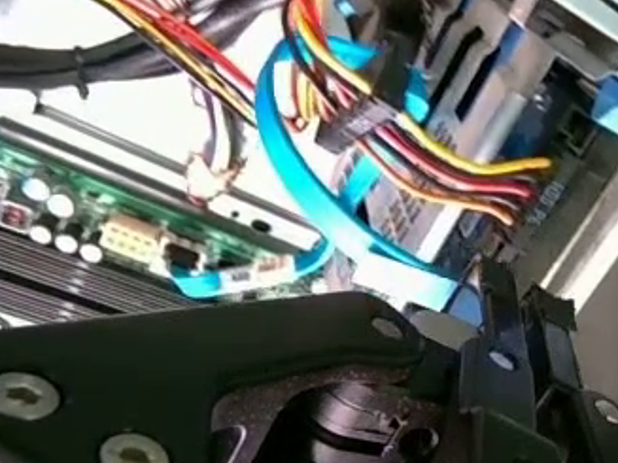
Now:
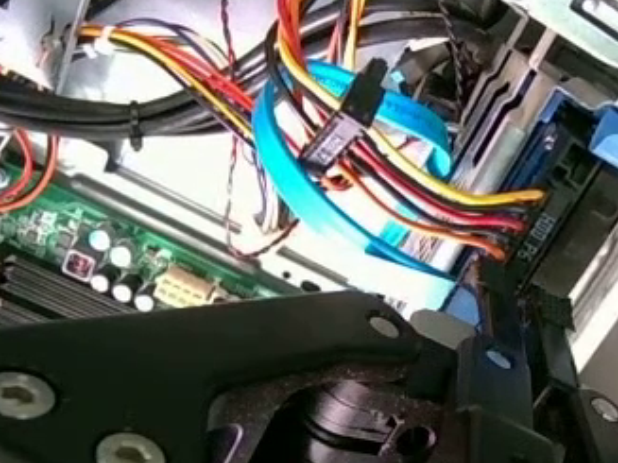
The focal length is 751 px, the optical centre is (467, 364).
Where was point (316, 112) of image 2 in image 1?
[341, 93]
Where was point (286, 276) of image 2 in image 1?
[235, 216]
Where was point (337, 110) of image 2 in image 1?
[369, 94]
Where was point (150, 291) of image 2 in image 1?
[95, 240]
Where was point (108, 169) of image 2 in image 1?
[36, 111]
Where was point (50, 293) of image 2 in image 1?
out of view
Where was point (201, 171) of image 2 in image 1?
[138, 110]
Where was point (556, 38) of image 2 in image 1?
out of view
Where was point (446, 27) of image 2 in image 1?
out of view
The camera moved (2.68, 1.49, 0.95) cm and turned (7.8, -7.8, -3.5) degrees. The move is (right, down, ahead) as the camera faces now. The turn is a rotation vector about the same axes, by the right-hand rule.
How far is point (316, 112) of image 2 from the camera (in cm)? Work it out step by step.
In image 1: (341, 93)
Lens distortion: small
Without the rotation = (341, 93) rotated by (-7.8, 7.8, 3.5) degrees = (460, 203)
Disparity in x = 460 - 316 = 144 px
Pixels from centre = 460 - 467 = -7 px
Depth = (focal length * move right - pixels from centre * move ahead) / disparity = (751 * 2.68 - (-7) * 0.95) / 144 = (2012.68 - (-6.65)) / 144 = 2019.33 / 144 = 14.0 cm
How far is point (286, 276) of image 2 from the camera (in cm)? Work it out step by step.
In image 1: (235, 216)
Lens distortion: small
Without the rotation = (235, 216) rotated by (-7.8, 7.8, 3.5) degrees = (352, 313)
Disparity in x = 352 - 286 = 66 px
Pixels from centre = 352 - 467 = -115 px
Depth = (focal length * move right - pixels from centre * move ahead) / disparity = (751 * 2.68 - (-115) * 0.95) / 66 = (2012.68 - (-109.25)) / 66 = 2121.93 / 66 = 32.2 cm
